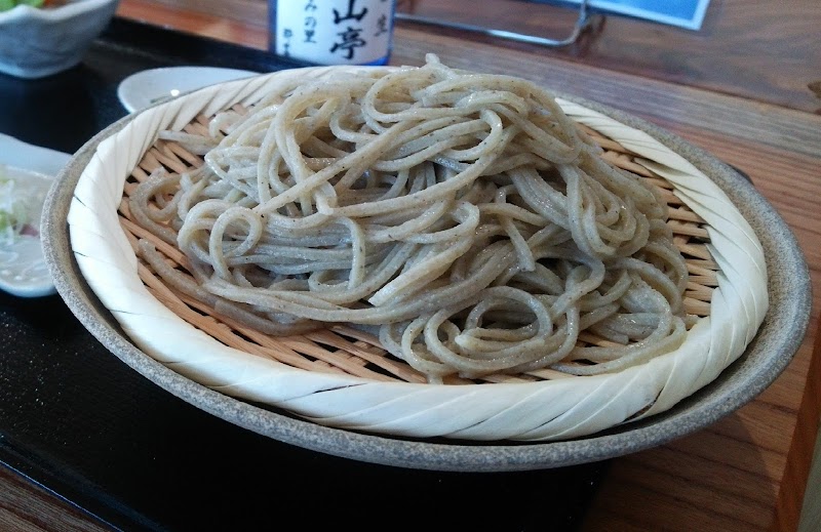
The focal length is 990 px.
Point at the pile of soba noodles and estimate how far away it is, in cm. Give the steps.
Position in the image: (422, 224)
Edge pixels: (147, 179), (685, 270)
Apparent size = sqrt((685 - 147)^2 + (270 - 179)^2) = 546 px
Physical size: about 19.1 cm
Distance = focal length * physical size / apparent size = 990 * 19.1 / 546 = 34.6 cm
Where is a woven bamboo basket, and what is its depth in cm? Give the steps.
Position in the image: (356, 355)
Edge pixels: (84, 273), (751, 334)
Apparent size = sqrt((751 - 84)^2 + (334 - 273)^2) = 670 px
Physical size: about 21.2 cm
Distance = focal length * physical size / apparent size = 990 * 21.2 / 670 = 31.3 cm
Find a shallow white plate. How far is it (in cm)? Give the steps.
Position in the image: (170, 83)
Edge pixels: (117, 94), (257, 72)
Apparent size = sqrt((257 - 117)^2 + (94 - 72)^2) = 142 px
Physical size: about 7.6 cm
Distance = focal length * physical size / apparent size = 990 * 7.6 / 142 = 53.0 cm
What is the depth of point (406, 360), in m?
0.32
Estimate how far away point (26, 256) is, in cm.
38.3
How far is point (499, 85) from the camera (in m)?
0.35
